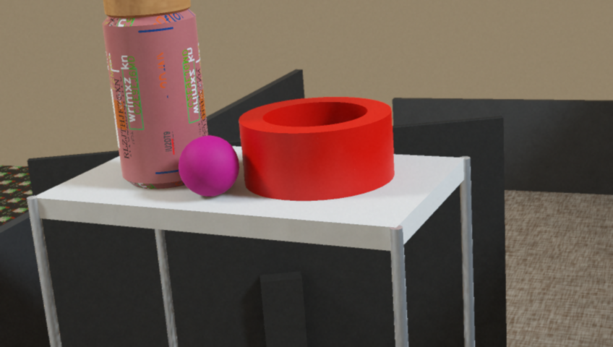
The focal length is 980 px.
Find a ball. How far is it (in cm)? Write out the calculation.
Location: (209, 165)
Edges: (178, 166), (238, 166)
Span in the image = 238 − 178 = 60 px
Real span ≈ 4.1 cm
Depth = focal length × real span / span in the image = 980 × 4.1 / 60 = 67.0 cm
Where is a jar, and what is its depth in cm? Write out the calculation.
Location: (154, 87)
Edges: (112, 96), (202, 87)
Span in the image = √((202 − 112)² + (96 − 87)²) = 90 px
Real span ≈ 6.6 cm
Depth = focal length × real span / span in the image = 980 × 6.6 / 90 = 71.9 cm
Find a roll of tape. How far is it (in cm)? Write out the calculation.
Location: (317, 150)
Edges: (242, 154), (392, 144)
Span in the image = √((392 − 242)² + (154 − 144)²) = 150 px
Real span ≈ 10.6 cm
Depth = focal length × real span / span in the image = 980 × 10.6 / 150 = 69.3 cm
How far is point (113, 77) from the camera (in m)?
0.709
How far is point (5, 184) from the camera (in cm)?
625.1
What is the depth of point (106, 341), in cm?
133.0
